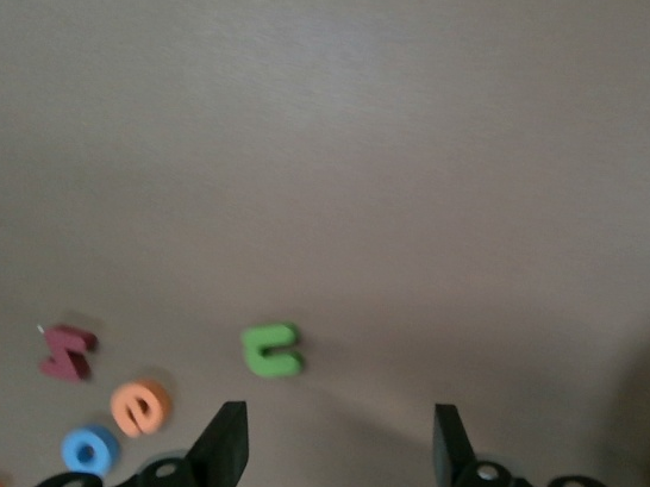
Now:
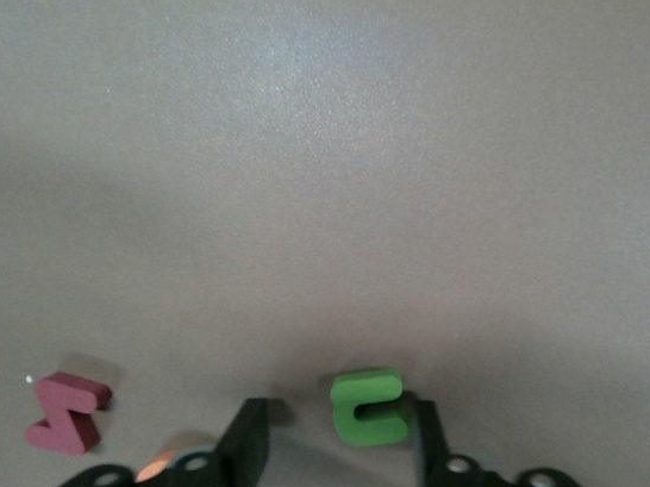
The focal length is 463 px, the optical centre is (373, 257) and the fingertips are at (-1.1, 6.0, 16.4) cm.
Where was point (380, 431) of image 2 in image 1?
[278, 366]
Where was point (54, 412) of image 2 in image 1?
[57, 352]
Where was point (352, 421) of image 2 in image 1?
[260, 359]
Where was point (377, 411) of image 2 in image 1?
[276, 352]
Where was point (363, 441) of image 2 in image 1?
[268, 372]
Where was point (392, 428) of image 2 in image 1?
[286, 364]
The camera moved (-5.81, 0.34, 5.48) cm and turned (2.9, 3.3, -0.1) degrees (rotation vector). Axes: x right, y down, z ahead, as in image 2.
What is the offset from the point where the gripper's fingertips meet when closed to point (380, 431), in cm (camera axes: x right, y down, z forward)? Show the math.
Same point in image 1: (278, 366)
Lens distortion: small
With the camera's turn undone = (278, 366) rotated by (-2.9, -3.3, 0.1) degrees = (248, 393)
Shift in x = 248 - 380 = -132 px
Pixels from centre = 248 - 373 = -125 px
Depth = (focal length * move right - pixels from centre * move ahead) / shift = (463 * (-5.81) - (-125) * 5.48) / (-132) = (-2690.03 - (-685)) / (-132) = -2005.03 / (-132) = 15.2 cm
Right of the camera = (x - centre x) * depth / focal length = (380 - 373) * 15.2 / 463 = 0.2 cm
Down from the camera = (y - centre y) * depth / focal length = (431 - 257) * 15.2 / 463 = 5.7 cm
Offset = (right, down, depth) - fingertips = (0.2, 5.7, 15.2) - (-1.1, 6.0, 16.4) = (1.3, -0.3, -1.2) cm
Would the fingertips close on that exact spot? yes
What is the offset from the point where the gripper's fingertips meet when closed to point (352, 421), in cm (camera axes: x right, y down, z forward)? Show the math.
Same point in image 1: (260, 359)
Lens distortion: small
With the camera's turn undone = (260, 359) rotated by (-2.9, -3.3, 0.1) degrees = (229, 386)
Shift in x = 229 - 352 = -123 px
Pixels from centre = 229 - 373 = -144 px
Depth = (focal length * move right - pixels from centre * move ahead) / shift = (463 * (-5.81) - (-144) * 5.48) / (-123) = (-2690.03 - (-789.12)) / (-123) = -1900.91 / (-123) = 15.5 cm
Right of the camera = (x - centre x) * depth / focal length = (352 - 373) * 15.5 / 463 = -0.7 cm
Down from the camera = (y - centre y) * depth / focal length = (421 - 257) * 15.5 / 463 = 5.5 cm
Offset = (right, down, depth) - fingertips = (-0.7, 5.5, 15.5) - (-1.1, 6.0, 16.4) = (0.4, -0.5, -0.9) cm
Would the fingertips close on that exact spot? yes
